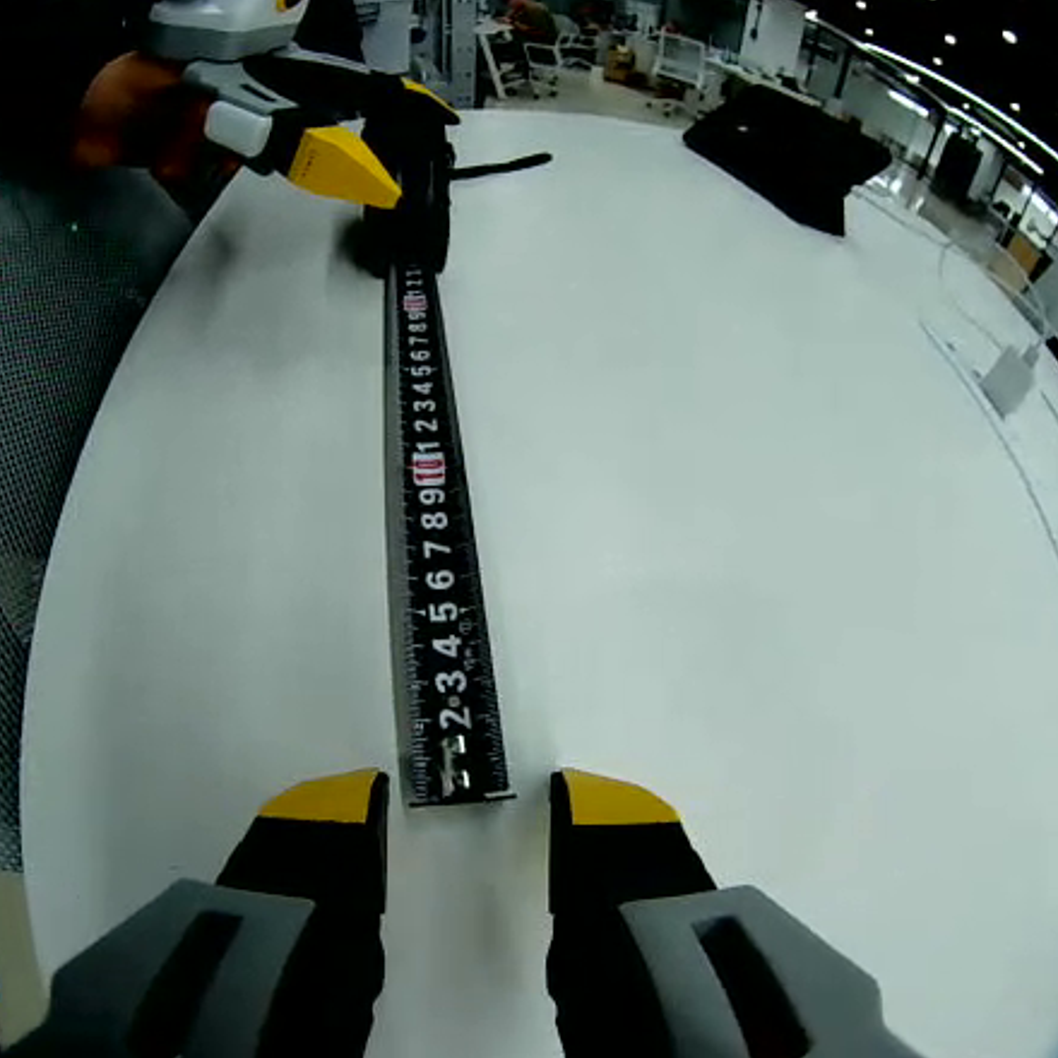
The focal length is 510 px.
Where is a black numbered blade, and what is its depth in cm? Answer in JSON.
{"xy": [446, 681], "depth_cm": 12.8}
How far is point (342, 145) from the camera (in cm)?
14.8
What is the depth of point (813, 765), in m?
0.127
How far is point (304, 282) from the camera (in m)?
0.247
